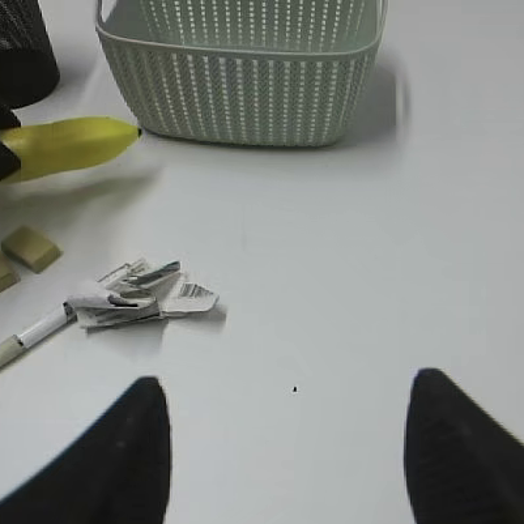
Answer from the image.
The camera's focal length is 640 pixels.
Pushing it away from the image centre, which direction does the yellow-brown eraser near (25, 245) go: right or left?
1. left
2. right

1

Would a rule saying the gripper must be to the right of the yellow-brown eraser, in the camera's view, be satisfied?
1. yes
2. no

1

